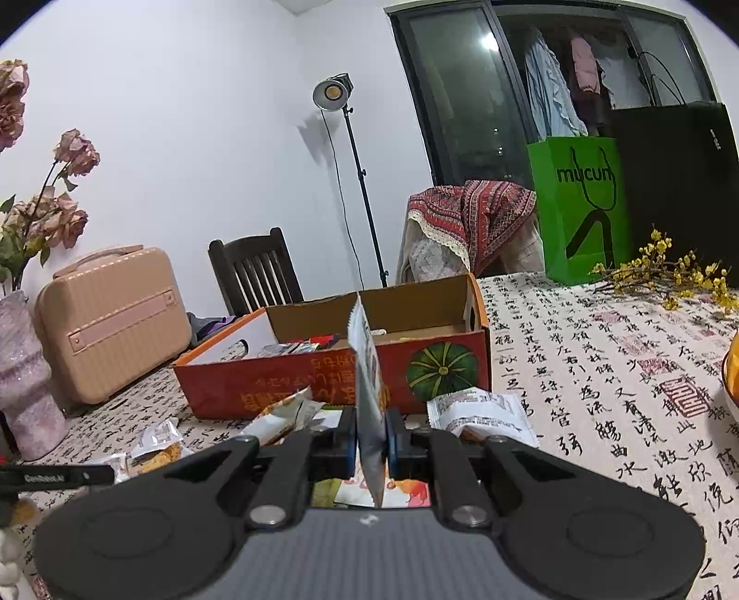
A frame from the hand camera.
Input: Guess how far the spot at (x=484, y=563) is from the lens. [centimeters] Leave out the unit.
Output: 4.2
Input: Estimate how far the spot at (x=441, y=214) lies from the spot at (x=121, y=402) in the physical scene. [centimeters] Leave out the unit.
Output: 116.1
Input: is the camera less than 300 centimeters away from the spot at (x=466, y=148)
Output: yes
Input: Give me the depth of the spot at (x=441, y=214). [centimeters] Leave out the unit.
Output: 121.3
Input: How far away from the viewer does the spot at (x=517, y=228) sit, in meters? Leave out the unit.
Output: 1.094
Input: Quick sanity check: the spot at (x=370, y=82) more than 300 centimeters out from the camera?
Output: no
